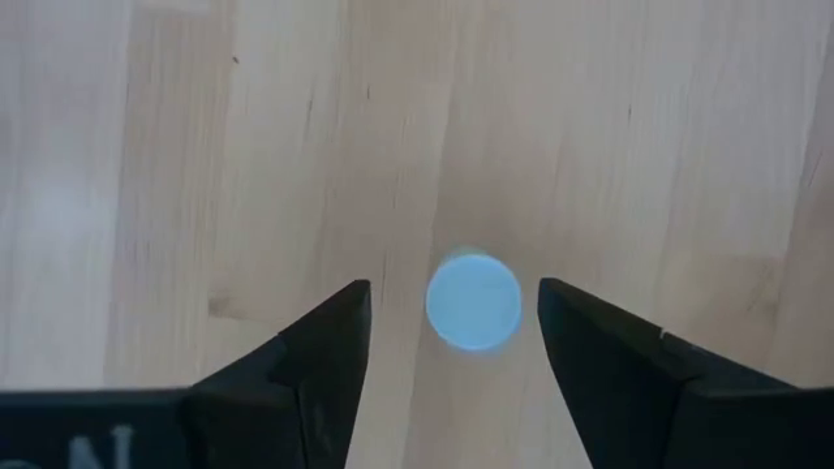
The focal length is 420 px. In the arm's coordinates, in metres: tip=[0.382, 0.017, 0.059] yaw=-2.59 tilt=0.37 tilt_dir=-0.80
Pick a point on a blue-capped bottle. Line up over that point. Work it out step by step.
Blue-capped bottle: pixel (474, 302)
Spot straight below the gripper: (456, 301)
Offset right in the image ≈ 0.006 m
Offset up in the image ≈ 0.000 m
Image right, in the arm's axes = (cos(yaw), sin(yaw)) = (cos(-2.59), sin(-2.59)) = (-0.852, -0.524)
Image up, in the arm's axes = (-sin(yaw), cos(yaw)) = (0.524, -0.852)
Move = offset right · image right + offset up · image up = 0.006 · (-0.852, -0.524) + 0.000 · (0.524, -0.852) = (-0.005, -0.003) m
New position = tip + move = (0.382, 0.017) + (-0.005, -0.003) = (0.377, 0.014) m
Length of the move = √((-0.005)² + (-0.003)²) = 0.006 m
Already lined up (within 0.02 m)? 0.006 < 0.02, so yes
